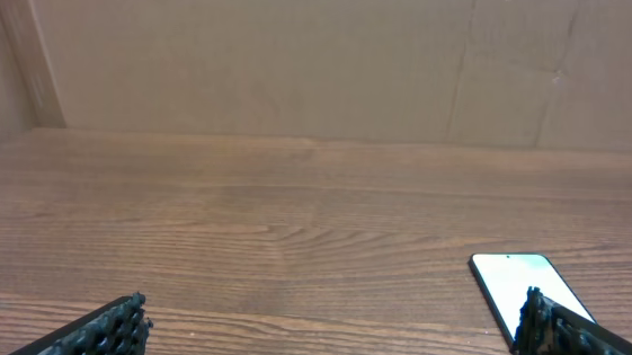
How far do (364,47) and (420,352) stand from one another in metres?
0.428

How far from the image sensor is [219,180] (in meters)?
0.498

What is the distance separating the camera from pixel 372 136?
0.617 meters

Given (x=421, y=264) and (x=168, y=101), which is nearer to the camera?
(x=421, y=264)

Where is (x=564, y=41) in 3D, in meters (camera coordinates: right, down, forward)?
(0.360, -0.197, 0.525)

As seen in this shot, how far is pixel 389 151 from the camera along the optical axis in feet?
1.891

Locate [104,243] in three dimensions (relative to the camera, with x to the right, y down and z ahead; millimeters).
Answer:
(-222, 70, 383)

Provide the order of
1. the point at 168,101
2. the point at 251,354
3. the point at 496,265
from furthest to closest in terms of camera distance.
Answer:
the point at 168,101, the point at 496,265, the point at 251,354

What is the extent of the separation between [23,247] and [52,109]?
0.353m

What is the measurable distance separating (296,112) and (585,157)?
0.459 meters

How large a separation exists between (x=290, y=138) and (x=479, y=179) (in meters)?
0.302

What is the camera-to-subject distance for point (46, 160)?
551 mm

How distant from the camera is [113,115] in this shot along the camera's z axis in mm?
633

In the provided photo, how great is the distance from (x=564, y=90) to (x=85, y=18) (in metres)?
0.741

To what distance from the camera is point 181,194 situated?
0.467 meters

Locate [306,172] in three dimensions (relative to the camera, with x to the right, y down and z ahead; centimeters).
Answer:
(-1.3, -0.6, 51.7)

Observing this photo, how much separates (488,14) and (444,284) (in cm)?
39.8

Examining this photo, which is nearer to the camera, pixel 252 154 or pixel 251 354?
pixel 251 354

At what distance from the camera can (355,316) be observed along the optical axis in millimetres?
301

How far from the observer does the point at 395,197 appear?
46.0 centimetres

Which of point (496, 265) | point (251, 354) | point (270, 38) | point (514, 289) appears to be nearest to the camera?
point (251, 354)

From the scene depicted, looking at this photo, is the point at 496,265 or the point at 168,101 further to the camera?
the point at 168,101

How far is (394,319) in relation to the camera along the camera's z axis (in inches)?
11.70
